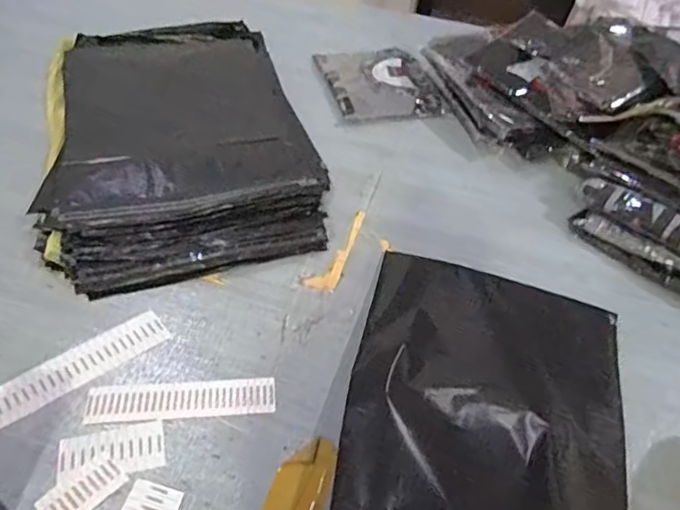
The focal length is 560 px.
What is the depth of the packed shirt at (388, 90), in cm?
97.8
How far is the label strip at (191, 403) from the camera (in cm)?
52.9
